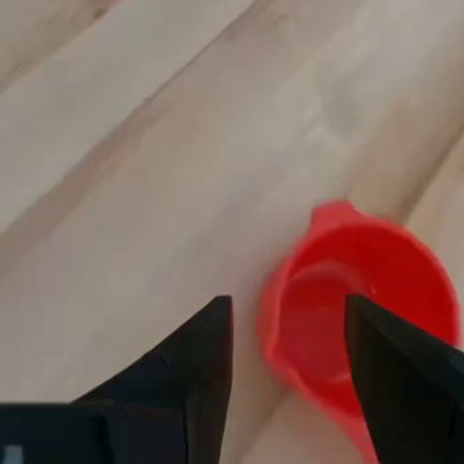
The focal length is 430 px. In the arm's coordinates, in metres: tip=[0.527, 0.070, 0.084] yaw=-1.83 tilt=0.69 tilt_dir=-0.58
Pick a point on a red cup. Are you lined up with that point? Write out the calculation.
Red cup: at (358, 255)
Going straight down, the gripper lands at: (230, 332)
Offset right in the image ≈ 0.052 m
Offset up in the image ≈ 0.033 m
Image right, in the arm's axes = (cos(yaw), sin(yaw)) = (cos(-1.83), sin(-1.83)) = (-0.256, -0.967)
Image up, in the arm's axes = (-sin(yaw), cos(yaw)) = (0.967, -0.256)
Move = offset right × image right + offset up × image up = 0.052 × (-0.256, -0.967) + 0.033 × (0.967, -0.256) = (0.019, -0.059) m
Target = tip + move = (0.527, 0.070) + (0.019, -0.059) = (0.546, 0.011) m
Distance to move = √(0.019² + (-0.059)²) = 0.062 m
Lined up (within 0.02 m)? 0.062 ≥ 0.02, so no
